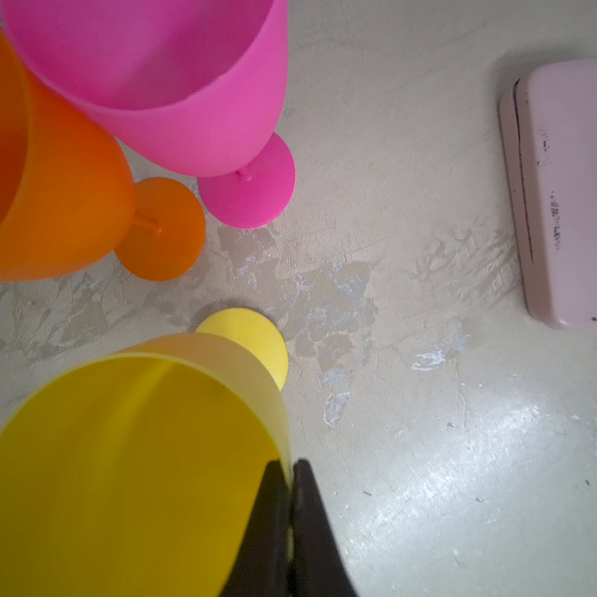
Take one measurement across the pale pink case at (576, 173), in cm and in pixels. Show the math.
Physical size ≈ 16.4 cm
Edge pixels: (562, 61), (596, 328)
Size in pixels = sqrt((596 - 562)^2 + (328 - 61)^2) = 269 px
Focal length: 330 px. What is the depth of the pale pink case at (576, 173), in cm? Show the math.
Depth = focal length * physical size / size in pixels = 330 * 16.4 / 269 = 20.1 cm
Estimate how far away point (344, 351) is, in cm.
25.1
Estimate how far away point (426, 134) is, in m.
0.25
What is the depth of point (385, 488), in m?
0.25
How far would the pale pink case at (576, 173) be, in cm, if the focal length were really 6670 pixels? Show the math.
Depth = focal length * physical size / size in pixels = 6670 * 16.4 / 269 = 406.6 cm
